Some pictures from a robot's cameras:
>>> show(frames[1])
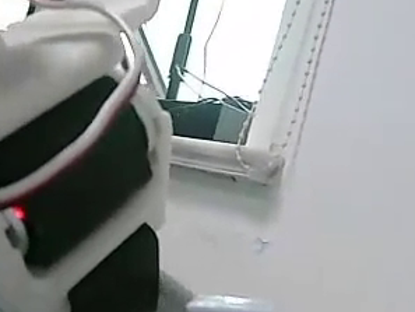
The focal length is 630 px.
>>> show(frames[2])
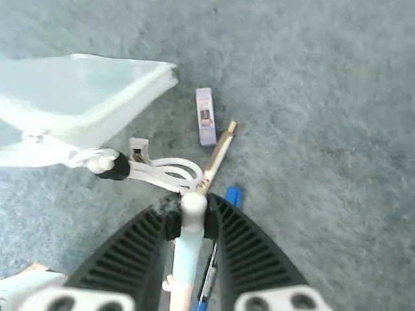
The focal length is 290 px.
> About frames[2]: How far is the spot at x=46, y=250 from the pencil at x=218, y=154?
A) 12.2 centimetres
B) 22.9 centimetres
B
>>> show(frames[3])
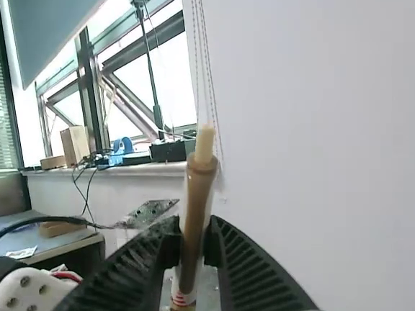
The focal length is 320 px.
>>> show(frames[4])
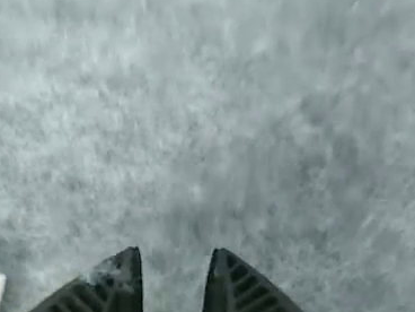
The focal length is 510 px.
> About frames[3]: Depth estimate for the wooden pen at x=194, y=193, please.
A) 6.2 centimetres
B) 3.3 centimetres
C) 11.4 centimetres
C
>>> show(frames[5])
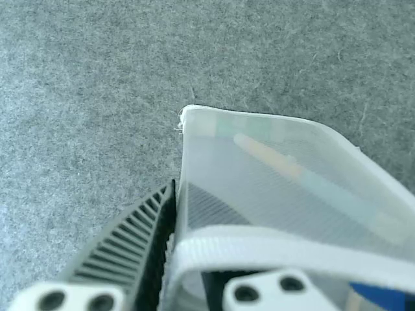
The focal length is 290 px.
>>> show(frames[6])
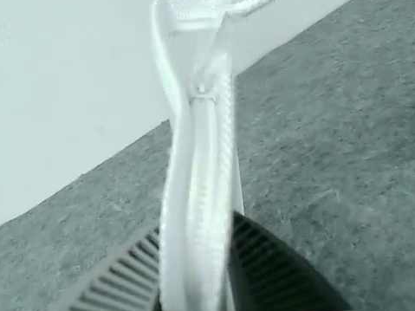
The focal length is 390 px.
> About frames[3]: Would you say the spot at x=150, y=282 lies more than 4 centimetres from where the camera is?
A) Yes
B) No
A
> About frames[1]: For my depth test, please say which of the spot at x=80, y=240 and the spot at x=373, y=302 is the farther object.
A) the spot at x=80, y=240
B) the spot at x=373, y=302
B
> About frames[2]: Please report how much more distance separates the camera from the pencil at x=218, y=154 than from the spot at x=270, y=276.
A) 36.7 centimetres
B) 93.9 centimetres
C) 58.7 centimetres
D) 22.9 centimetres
D
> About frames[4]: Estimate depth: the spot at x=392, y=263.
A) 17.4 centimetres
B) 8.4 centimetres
A
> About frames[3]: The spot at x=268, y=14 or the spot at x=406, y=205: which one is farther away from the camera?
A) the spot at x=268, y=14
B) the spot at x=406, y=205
A
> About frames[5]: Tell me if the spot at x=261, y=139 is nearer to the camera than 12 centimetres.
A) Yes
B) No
B
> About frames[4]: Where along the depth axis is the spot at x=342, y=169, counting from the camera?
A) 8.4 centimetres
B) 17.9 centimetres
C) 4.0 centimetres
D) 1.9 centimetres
B
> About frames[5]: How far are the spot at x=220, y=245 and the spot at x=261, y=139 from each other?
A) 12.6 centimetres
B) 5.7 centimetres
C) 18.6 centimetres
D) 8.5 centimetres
C
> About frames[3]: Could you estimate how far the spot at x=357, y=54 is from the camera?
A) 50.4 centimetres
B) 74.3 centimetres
A
